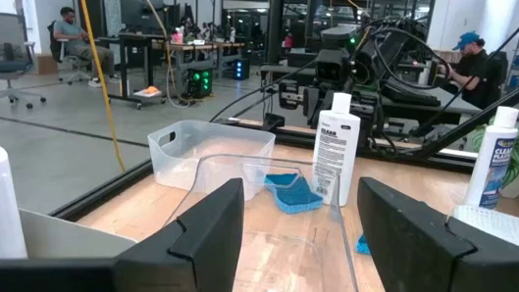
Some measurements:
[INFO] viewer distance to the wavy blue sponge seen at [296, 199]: 506 mm.
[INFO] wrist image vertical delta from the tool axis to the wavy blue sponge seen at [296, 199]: Down by 217 mm.
